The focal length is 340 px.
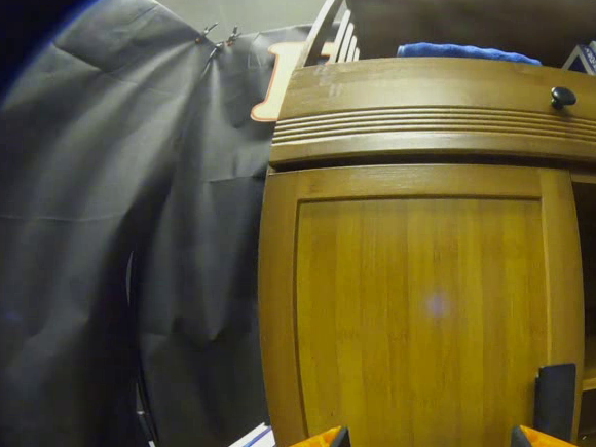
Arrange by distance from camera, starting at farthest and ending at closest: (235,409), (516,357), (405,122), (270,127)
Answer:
(270,127)
(235,409)
(405,122)
(516,357)

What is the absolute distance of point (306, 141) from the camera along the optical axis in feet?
0.949

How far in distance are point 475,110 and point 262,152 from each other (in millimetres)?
547

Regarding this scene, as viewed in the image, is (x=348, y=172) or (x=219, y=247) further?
(x=219, y=247)

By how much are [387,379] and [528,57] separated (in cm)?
80.3

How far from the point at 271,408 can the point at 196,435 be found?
472 mm

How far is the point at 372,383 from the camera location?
0.709ft

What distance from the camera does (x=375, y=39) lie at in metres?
0.639

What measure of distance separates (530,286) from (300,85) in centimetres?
30.8

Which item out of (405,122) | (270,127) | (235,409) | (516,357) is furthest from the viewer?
(270,127)

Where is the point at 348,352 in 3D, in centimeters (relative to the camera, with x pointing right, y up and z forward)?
(3.4, -11.0, 22.9)

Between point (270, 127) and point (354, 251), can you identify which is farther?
point (270, 127)

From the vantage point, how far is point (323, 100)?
30.3 centimetres

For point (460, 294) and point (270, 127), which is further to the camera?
point (270, 127)

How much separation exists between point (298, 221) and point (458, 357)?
0.175 m

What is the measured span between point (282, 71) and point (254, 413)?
0.907 metres

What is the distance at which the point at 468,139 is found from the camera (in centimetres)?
24.0

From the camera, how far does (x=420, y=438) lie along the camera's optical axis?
7.50 inches

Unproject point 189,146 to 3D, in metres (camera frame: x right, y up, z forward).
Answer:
(-0.270, 0.208, 0.735)

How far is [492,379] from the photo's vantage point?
184mm

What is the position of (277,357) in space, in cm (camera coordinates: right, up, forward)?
(-2.2, -11.6, 24.3)

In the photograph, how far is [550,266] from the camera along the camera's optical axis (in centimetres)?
19.2

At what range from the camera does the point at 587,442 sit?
300mm
